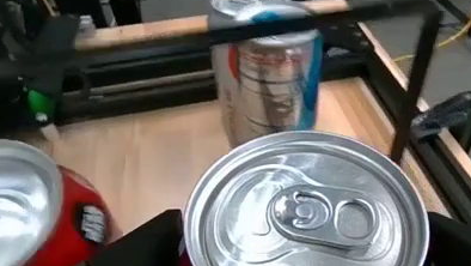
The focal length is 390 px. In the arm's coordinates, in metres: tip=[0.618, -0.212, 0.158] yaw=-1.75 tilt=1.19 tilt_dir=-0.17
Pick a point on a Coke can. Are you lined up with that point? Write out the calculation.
Coke can: at (303, 225)
Spot straight below the gripper: (312, 225)
Offset right in the image ≈ -0.004 m
Offset up in the image ≈ -0.014 m
Image right, in the arm's axes = (cos(yaw), sin(yaw)) = (cos(-1.75), sin(-1.75)) = (-0.178, -0.984)
Image up, in the arm's axes = (-sin(yaw), cos(yaw)) = (0.984, -0.178)
Move = offset right × image right + offset up × image up = -0.004 × (-0.178, -0.984) + (-0.014) × (0.984, -0.178) = (-0.013, 0.006) m
Goal = tip + move = (0.618, -0.212) + (-0.013, 0.006) = (0.605, -0.206) m
Length of the move = √((-0.013)² + 0.006²) = 0.014 m
Lined up (within 0.02 m)? 0.014 < 0.02, so yes
